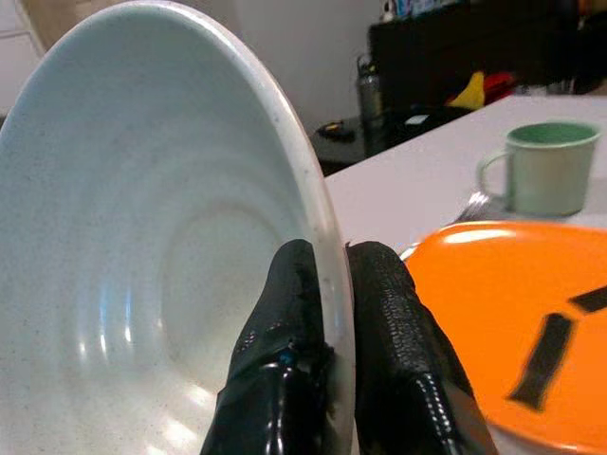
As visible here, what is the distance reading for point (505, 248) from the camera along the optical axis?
36.5 centimetres

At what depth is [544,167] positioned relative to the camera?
0.384 metres

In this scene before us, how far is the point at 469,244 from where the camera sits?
38.2 centimetres

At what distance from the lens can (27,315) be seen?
0.150 m

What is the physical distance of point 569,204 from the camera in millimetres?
399

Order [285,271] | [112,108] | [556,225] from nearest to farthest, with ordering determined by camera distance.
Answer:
[285,271] → [112,108] → [556,225]

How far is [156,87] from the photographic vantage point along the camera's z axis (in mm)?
113

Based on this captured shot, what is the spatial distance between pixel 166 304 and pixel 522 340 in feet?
0.835

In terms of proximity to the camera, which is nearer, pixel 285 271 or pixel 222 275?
pixel 285 271

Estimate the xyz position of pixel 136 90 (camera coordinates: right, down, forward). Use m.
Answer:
(-0.050, -0.041, 0.118)

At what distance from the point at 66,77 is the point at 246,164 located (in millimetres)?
64

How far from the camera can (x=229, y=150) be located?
0.376 ft

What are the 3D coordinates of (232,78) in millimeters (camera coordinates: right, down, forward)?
(-13, -28, 74)

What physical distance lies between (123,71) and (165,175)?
36 millimetres

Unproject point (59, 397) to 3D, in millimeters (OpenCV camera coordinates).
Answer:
(-90, 64, 144)

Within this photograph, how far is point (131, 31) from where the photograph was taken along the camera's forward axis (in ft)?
0.312

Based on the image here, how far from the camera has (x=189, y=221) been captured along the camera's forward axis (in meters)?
0.137

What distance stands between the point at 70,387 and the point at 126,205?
72 millimetres

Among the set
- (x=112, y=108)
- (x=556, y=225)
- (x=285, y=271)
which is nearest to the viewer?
(x=285, y=271)

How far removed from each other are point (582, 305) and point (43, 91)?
35.4 cm

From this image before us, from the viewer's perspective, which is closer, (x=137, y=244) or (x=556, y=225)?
(x=137, y=244)

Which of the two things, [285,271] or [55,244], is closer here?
[285,271]
